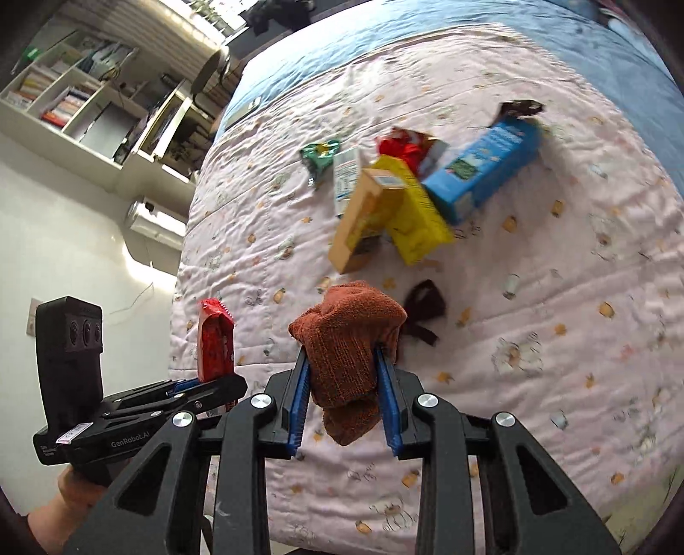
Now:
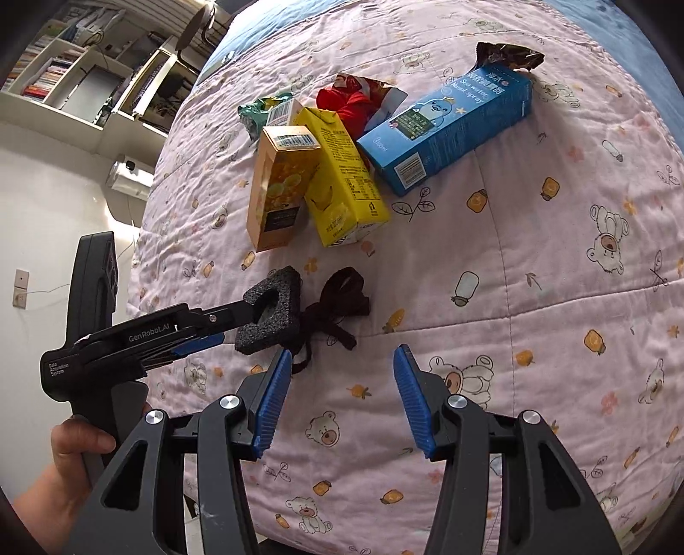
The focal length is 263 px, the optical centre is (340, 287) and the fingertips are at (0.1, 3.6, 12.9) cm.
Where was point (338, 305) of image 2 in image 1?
[417, 311]
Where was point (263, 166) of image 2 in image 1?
[361, 201]
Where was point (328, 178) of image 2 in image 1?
[410, 211]
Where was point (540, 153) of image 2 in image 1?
[547, 183]
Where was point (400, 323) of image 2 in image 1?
[469, 318]
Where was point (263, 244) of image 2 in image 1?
[348, 267]
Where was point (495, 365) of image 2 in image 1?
[540, 338]
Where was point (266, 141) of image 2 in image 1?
[367, 180]
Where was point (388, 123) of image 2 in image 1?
[444, 169]
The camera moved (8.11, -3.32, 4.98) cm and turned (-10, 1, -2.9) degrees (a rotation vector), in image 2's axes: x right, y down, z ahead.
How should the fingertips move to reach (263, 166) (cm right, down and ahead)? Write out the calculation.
In image 1: (361, 201)
Lens distortion: too large to triangulate
Depth ≈ 18.0 cm
Right of the camera ≈ -5.9 cm
Down from the camera ≈ -9.2 cm
From the fingertips = (right, down, depth) - fingertips = (-5.9, -9.2, 18.0) - (0.1, 3.6, 12.9) = (-6.0, -12.8, 5.1) cm
Would closing now pinch that exact spot? no
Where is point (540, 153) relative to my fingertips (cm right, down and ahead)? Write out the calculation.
In image 1: (547, 183)
Lens distortion: too large to triangulate
Depth ≈ 16.0 cm
Right of the camera ≈ 17.8 cm
Down from the camera ≈ -12.0 cm
From the fingertips = (right, down, depth) - fingertips = (17.8, -12.0, 16.0) - (0.1, 3.6, 12.9) = (17.7, -15.6, 3.1) cm
Would closing now pinch that exact spot? no
